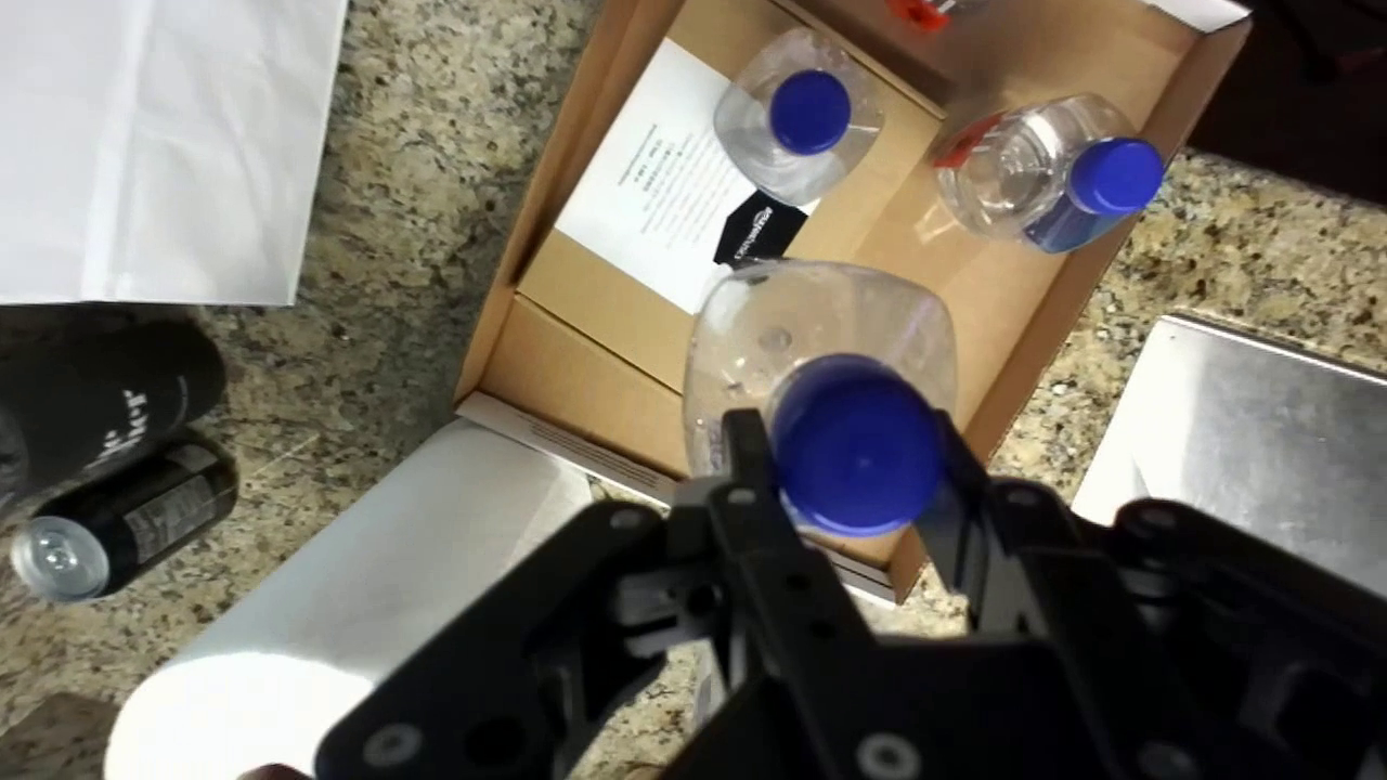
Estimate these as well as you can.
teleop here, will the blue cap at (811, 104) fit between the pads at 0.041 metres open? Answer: Yes
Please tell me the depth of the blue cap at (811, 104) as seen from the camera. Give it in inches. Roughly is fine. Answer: ~12 inches
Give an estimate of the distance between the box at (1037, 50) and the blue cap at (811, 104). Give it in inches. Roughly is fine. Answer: ~10 inches
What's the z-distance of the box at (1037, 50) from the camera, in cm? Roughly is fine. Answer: ~47 centimetres
